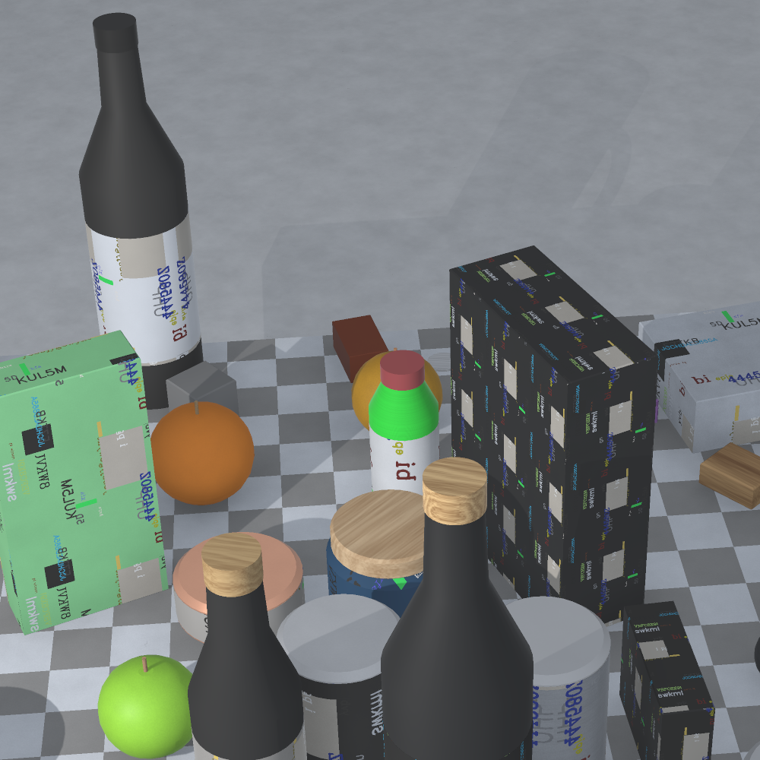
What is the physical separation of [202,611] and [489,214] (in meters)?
1.963

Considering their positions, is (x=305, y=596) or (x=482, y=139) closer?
(x=305, y=596)

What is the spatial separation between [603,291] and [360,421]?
155.5 centimetres

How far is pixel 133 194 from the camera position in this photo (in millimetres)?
1374

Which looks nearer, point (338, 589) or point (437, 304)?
point (338, 589)

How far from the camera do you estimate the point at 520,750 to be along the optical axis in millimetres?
968

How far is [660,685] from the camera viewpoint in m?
1.106

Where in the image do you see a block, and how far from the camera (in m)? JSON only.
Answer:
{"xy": [733, 474], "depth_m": 1.357}

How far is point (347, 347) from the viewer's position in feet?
4.907

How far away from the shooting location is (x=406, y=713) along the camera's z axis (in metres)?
0.946

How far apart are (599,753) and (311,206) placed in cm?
213.2

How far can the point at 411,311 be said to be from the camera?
114.10 inches

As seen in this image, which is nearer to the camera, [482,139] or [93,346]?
[93,346]

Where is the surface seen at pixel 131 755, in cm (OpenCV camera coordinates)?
(-14.9, 22.5, 116.0)

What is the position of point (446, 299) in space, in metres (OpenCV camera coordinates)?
(0.100, -0.121, 2.923)

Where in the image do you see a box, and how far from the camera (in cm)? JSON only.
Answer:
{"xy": [77, 483], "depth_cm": 122.5}

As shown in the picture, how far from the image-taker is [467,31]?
12.211 ft

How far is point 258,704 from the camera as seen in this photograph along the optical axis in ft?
3.267

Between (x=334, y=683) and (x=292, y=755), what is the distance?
5.9cm
